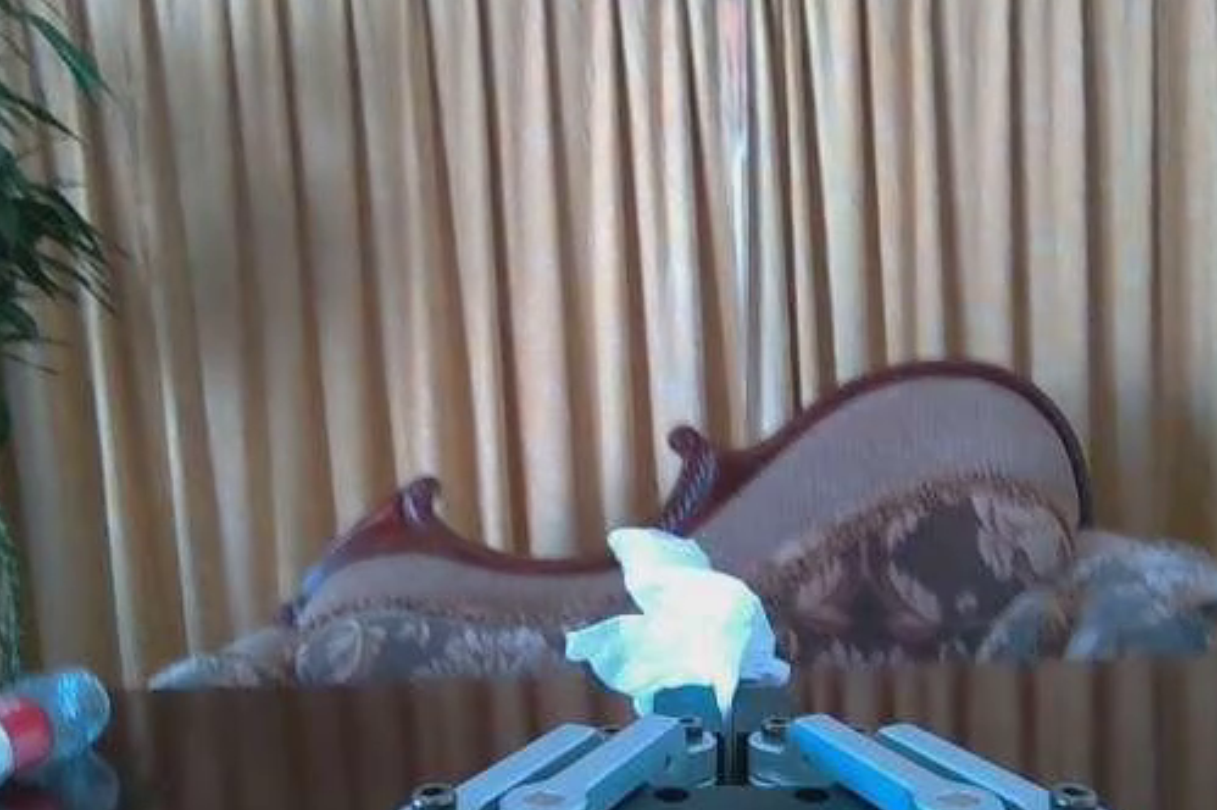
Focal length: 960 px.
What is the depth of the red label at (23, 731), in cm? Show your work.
True size ~ 4.7 cm
Edge pixels: (6, 697), (38, 760)
Apparent size = sqrt((38 - 6)**2 + (760 - 697)**2) = 71 px
Depth = focal length * true size / apparent size = 960 * 4.7 / 71 = 63.5 cm
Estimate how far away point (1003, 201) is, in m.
2.448
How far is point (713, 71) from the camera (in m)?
2.424
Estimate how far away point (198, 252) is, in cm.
255.7
